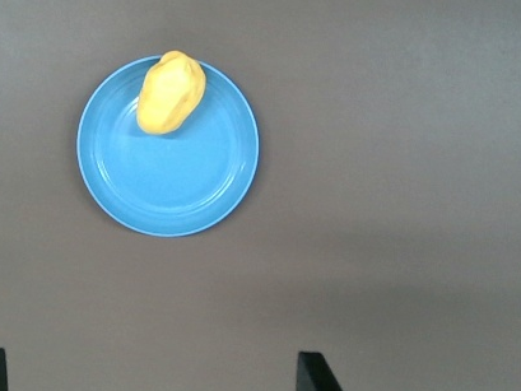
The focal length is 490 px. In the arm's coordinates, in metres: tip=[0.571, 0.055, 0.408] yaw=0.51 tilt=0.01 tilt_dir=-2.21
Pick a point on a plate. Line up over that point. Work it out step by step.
Plate: at (168, 175)
Where the gripper would land: (178, 193)
Offset right in the image ≈ -0.011 m
Offset up in the image ≈ 0.021 m
Image right, in the arm's axes = (cos(yaw), sin(yaw)) = (cos(0.51), sin(0.51)) = (0.873, 0.488)
Image up, in the arm's axes = (-sin(yaw), cos(yaw)) = (-0.488, 0.873)
Move = offset right · image right + offset up · image up = -0.011 · (0.873, 0.488) + 0.021 · (-0.488, 0.873) = (-0.020, 0.013) m
Target = tip + move = (0.571, 0.055) + (-0.020, 0.013) = (0.551, 0.068) m
Distance to move = √((-0.020)² + 0.013²) = 0.024 m
Already lined up (within 0.02 m)? 0.024 ≥ 0.02, so no
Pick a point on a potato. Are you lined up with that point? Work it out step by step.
Potato: at (168, 93)
Where the gripper would land: (178, 193)
Offset right in the image ≈ -0.007 m
Offset up in the image ≈ 0.110 m
Image right, in the arm's axes = (cos(yaw), sin(yaw)) = (cos(0.51), sin(0.51)) = (0.873, 0.488)
Image up, in the arm's axes = (-sin(yaw), cos(yaw)) = (-0.488, 0.873)
Move = offset right · image right + offset up · image up = -0.007 · (0.873, 0.488) + 0.110 · (-0.488, 0.873) = (-0.060, 0.093) m
Target = tip + move = (0.571, 0.055) + (-0.060, 0.093) = (0.511, 0.148) m
Distance to move = √((-0.060)² + 0.093²) = 0.111 m
Lined up (within 0.02 m)? 0.111 ≥ 0.02, so no
